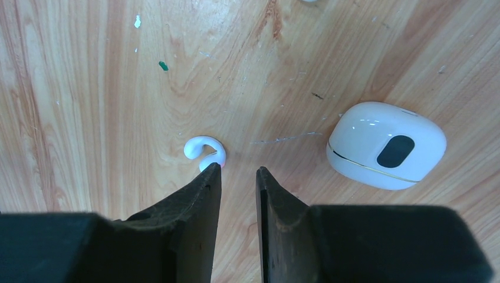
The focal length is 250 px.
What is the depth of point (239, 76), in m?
0.139
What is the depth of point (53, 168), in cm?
21.7
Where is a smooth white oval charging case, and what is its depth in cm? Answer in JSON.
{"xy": [386, 147], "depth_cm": 12.2}
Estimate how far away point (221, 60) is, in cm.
13.6
